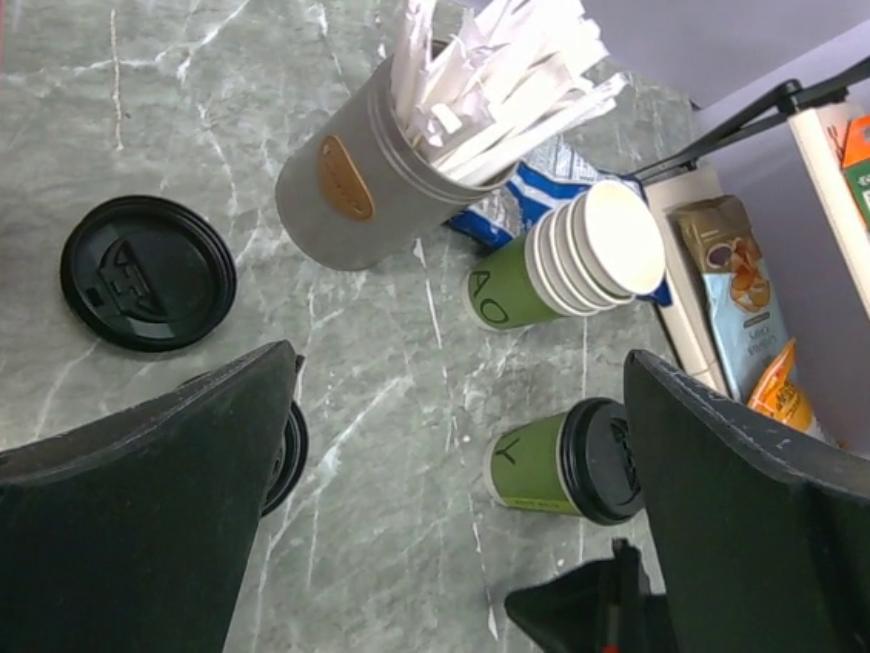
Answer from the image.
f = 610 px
Distance from the claw tips to the cup near column 562, row 464 is estimated at 28.7 centimeters.
The remaining forward travel before the fingers are even with the lid near column 148, row 271 is 14.9 centimeters.
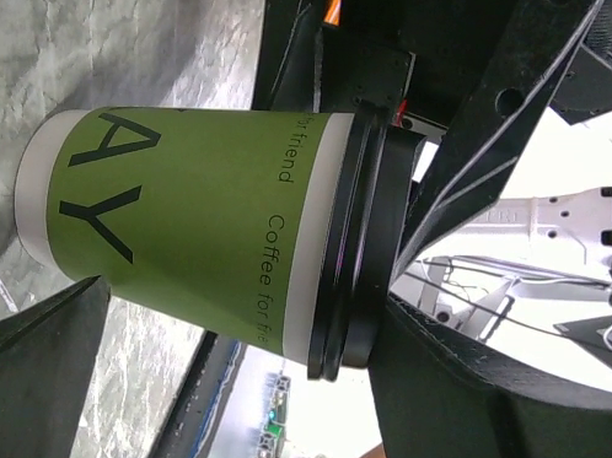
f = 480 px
Distance from the claw tips to the green paper cup near column 198, row 209 is estimated at 3.2 centimeters.
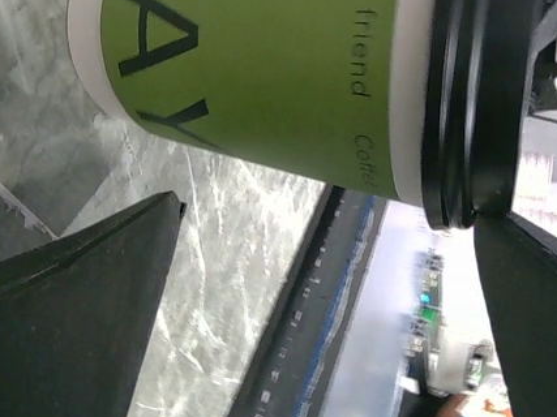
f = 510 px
Distance from the claw tips to the green paper cup near column 258, row 35 is estimated at 5.9 centimeters.
